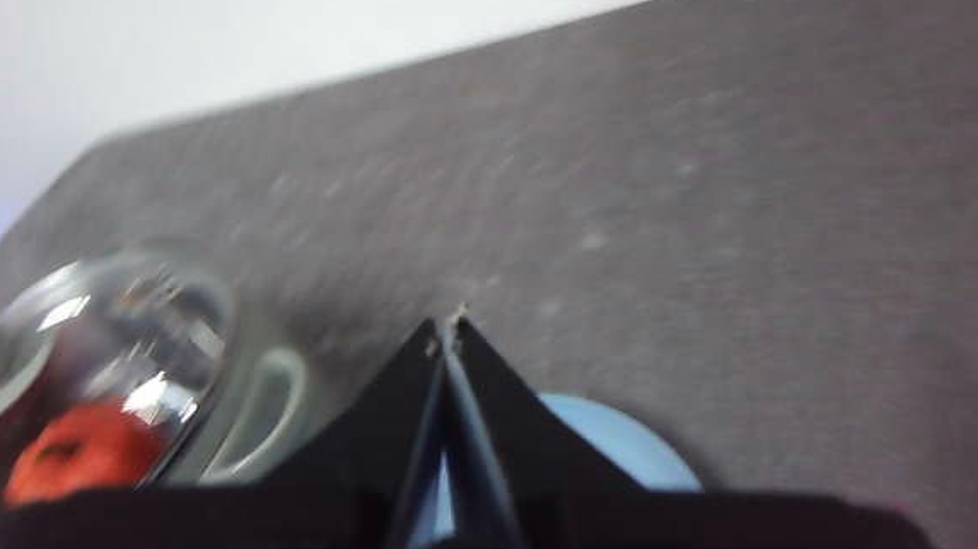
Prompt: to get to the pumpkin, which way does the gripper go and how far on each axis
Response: left 0.186 m; down 0.198 m; forward 0.207 m

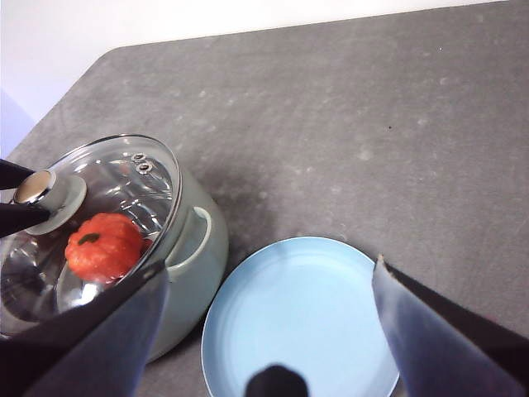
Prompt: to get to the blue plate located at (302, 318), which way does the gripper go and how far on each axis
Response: right 0.033 m; down 0.183 m; forward 0.199 m

